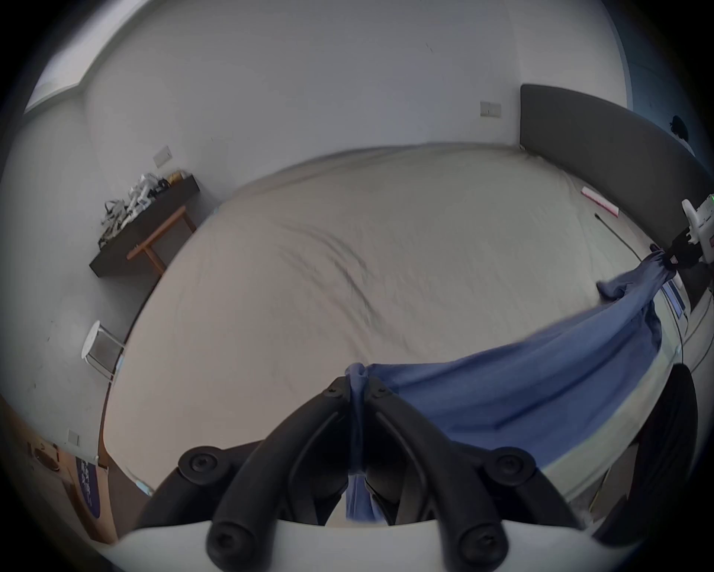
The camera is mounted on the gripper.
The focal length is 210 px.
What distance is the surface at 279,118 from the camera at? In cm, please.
89.2 centimeters
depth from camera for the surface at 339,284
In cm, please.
37.3 centimeters
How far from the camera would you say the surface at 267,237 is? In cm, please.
55.2 centimeters
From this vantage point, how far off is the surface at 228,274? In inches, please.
18.6 inches
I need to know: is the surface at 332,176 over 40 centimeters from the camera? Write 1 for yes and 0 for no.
1
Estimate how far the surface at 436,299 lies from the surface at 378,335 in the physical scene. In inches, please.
4.2 inches
